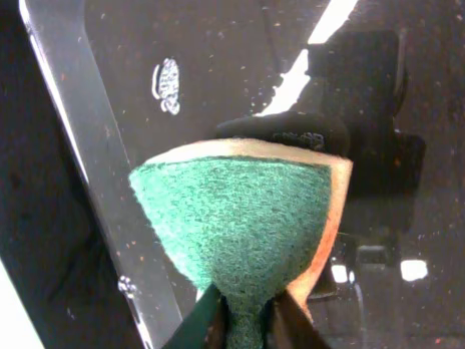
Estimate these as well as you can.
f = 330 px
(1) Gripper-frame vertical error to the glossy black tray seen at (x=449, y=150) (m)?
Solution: up by 0.037 meters
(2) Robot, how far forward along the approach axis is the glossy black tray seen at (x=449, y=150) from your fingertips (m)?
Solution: 0.026 meters
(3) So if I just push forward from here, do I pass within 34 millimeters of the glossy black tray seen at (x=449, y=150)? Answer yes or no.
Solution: no
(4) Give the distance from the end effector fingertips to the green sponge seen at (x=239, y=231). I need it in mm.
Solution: 27 millimeters
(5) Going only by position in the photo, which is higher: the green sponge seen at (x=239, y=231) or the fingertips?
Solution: the green sponge seen at (x=239, y=231)
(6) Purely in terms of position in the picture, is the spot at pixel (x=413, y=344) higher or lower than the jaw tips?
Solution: lower
